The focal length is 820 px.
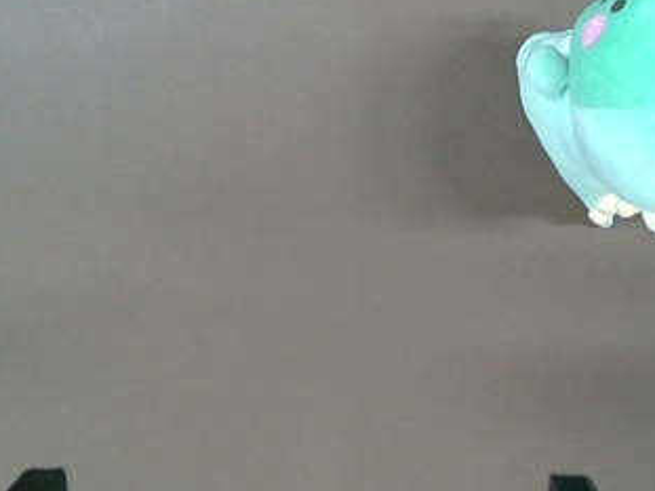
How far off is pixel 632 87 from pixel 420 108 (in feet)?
0.633

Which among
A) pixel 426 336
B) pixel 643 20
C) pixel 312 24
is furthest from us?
pixel 426 336

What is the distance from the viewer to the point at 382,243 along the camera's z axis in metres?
0.571

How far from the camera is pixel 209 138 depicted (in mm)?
567

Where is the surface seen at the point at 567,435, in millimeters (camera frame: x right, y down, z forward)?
(173, 136, 587)

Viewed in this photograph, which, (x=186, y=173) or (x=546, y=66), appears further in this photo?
(x=186, y=173)

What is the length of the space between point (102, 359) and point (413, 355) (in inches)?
8.89

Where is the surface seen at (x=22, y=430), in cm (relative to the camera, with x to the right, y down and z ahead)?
(-22.5, 13.7, 62.2)

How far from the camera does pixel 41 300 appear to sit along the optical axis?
60.1 centimetres

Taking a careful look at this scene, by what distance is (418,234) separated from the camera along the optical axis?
22.36 inches

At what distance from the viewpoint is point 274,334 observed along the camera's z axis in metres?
0.590

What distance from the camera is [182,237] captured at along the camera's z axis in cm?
58.2

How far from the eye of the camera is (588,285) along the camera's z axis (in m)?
0.565

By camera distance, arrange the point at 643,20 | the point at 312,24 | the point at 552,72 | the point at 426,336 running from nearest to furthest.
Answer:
the point at 643,20, the point at 552,72, the point at 312,24, the point at 426,336

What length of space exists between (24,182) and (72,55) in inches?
3.79

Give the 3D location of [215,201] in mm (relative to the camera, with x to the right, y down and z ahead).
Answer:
(-77, -31, 575)

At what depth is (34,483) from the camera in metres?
0.146

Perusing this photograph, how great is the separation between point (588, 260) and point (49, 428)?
0.411 meters

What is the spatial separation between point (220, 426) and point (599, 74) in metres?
0.372

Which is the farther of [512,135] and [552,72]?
[512,135]

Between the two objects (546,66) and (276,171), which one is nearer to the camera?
(546,66)

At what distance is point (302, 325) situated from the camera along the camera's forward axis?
588 millimetres

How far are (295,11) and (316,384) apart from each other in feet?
0.863
